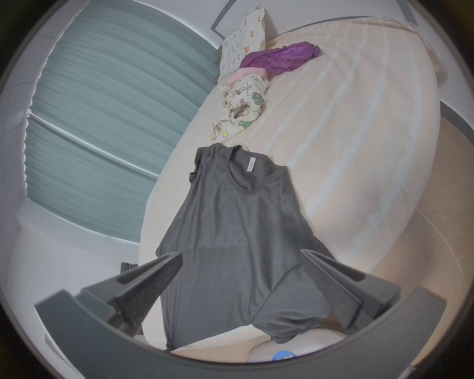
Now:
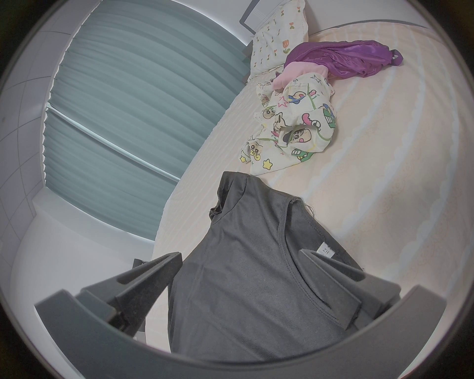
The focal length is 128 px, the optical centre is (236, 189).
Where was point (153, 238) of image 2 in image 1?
[138, 240]
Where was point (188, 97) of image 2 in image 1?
[165, 97]
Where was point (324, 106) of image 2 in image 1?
[253, 93]
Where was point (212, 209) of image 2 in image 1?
[191, 174]
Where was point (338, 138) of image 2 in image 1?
[265, 110]
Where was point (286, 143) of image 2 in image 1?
[235, 119]
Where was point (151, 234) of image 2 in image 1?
[135, 236]
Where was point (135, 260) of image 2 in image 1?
[123, 264]
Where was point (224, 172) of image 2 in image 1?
[199, 148]
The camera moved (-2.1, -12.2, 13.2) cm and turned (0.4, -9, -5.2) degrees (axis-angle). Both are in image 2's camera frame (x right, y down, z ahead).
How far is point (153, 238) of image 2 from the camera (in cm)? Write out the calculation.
Match in image 1: (138, 240)
Lens distortion: too large to triangulate
Depth by eye ≈ 217.3 cm
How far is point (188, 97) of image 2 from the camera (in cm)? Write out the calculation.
Match in image 1: (165, 97)
Lens distortion: too large to triangulate
Depth by eye ≈ 112.9 cm
